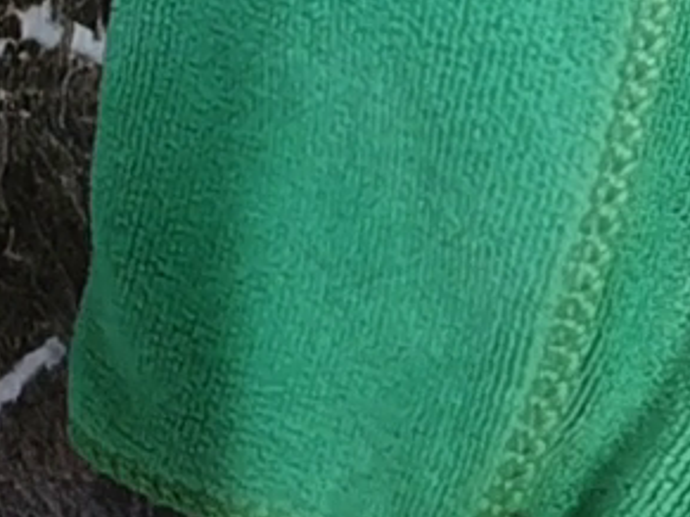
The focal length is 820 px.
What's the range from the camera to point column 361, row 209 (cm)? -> Its depth is about 9.3cm.
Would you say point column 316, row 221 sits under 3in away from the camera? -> no
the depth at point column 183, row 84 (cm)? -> Somewhere near 9.8cm.
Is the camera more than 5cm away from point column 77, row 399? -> yes
